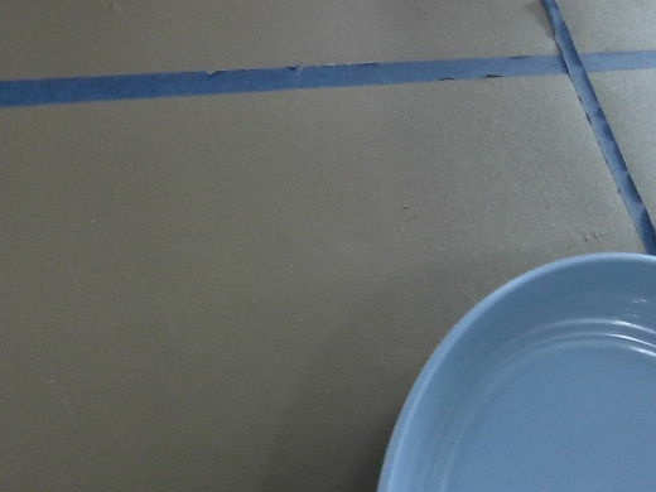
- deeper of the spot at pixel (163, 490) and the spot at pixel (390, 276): the spot at pixel (390, 276)
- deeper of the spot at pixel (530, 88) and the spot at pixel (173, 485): the spot at pixel (530, 88)
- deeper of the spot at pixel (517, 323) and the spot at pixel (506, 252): the spot at pixel (506, 252)
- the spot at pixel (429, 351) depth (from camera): 7.8 inches
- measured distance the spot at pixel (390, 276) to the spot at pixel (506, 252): 2.0 inches
